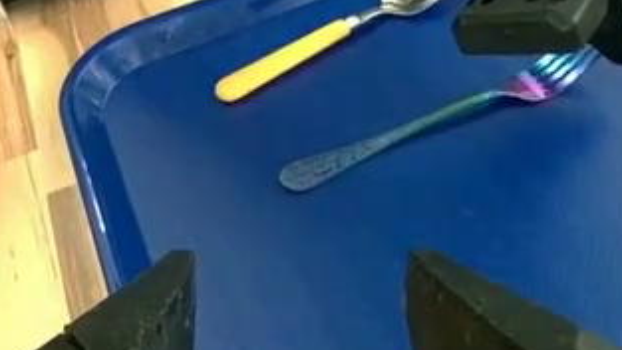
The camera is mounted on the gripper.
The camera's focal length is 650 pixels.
[request] Which sits closer to the camera, the spot at (x=557, y=76) or the spot at (x=479, y=0), in this frame?
(a) the spot at (x=557, y=76) (b) the spot at (x=479, y=0)
[reply] b
[request] farther from camera: the spot at (x=66, y=72) or the spot at (x=581, y=34)?
(a) the spot at (x=66, y=72) (b) the spot at (x=581, y=34)
[reply] a
[request] what is distance of the spot at (x=368, y=112) to the camera
(a) 20 centimeters (b) 38 centimeters
[reply] b
[request] Determine whether the spot at (x=497, y=345) is positioned at a distance of less than 20 centimeters from the camera.
(a) Yes (b) No
[reply] a
[request] What is the Euclidean distance between the spot at (x=497, y=345) and the spot at (x=557, y=76)?
(a) 34 centimeters (b) 18 centimeters
[reply] a
[request] How far is the spot at (x=348, y=179) from where the picture was taken?
(a) 35 centimeters (b) 74 centimeters
[reply] a
[request] distance from the spot at (x=368, y=112) to the spot at (x=348, y=179)?
(a) 10 centimeters (b) 5 centimeters
[reply] b
